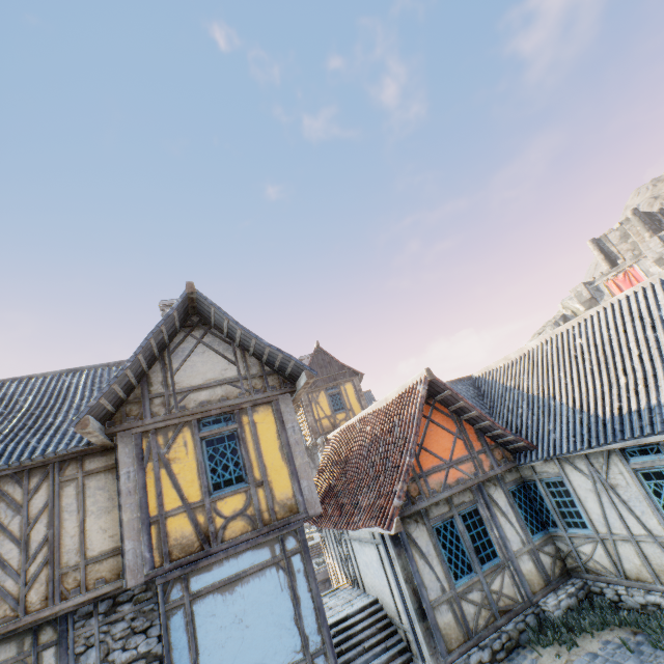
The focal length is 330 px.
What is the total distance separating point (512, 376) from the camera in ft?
37.0

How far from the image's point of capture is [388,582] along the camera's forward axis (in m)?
8.09

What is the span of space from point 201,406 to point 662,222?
2069 inches

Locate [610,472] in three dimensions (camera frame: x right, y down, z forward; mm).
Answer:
(6322, 3191, 7535)

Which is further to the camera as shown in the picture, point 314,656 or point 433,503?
point 433,503

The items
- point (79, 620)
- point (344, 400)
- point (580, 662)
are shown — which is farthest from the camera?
point (344, 400)

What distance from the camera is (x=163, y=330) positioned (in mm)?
7832

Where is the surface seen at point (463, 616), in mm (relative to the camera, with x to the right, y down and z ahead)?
(2976, 6457, 7527)

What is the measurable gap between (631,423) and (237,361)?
29.7 ft

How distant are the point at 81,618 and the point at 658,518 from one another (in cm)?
1216

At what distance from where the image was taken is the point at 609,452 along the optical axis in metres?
7.49

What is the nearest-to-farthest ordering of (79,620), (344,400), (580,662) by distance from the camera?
(580,662)
(79,620)
(344,400)

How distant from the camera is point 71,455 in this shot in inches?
302

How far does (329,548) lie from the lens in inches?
471

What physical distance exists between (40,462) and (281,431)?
17.6 feet

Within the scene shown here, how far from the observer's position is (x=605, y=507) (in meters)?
7.74

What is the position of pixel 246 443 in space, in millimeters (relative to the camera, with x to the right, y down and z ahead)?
(-2099, 2735, 8141)

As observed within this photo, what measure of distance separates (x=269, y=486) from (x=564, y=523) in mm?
7753

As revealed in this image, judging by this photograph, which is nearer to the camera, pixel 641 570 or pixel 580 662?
pixel 580 662

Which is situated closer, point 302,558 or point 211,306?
point 302,558

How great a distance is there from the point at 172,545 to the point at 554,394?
10056 mm

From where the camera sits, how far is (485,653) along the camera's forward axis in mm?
7215

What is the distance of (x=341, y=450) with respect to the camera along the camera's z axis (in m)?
13.1
